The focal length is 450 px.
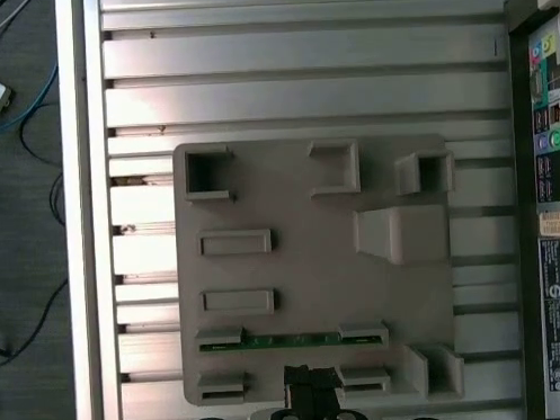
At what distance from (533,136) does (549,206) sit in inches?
2.25

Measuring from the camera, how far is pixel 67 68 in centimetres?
36.1

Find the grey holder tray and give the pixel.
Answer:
[307,246]

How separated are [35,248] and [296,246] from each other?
1064 mm

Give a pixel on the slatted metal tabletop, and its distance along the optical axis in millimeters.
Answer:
(295, 42), 364 millimeters

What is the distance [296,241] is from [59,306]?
3.434 feet

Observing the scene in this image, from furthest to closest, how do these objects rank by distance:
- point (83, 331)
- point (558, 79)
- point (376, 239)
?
1. point (83, 331)
2. point (558, 79)
3. point (376, 239)

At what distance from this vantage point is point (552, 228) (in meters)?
0.326

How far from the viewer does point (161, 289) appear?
0.358m

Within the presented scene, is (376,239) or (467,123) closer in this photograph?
(376,239)

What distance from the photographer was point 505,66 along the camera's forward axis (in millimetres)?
365

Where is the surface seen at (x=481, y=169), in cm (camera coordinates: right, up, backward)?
(16.4, 3.3, -36.2)

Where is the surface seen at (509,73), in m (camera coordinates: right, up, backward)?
(0.181, 0.107, -0.349)

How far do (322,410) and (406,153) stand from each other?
0.867 ft

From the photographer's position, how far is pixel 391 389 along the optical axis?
351 millimetres

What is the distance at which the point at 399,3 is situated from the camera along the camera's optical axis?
36.6cm

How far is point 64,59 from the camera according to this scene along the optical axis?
1.186 ft

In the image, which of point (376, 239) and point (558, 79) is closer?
point (376, 239)

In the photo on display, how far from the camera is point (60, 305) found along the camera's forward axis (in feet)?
3.864
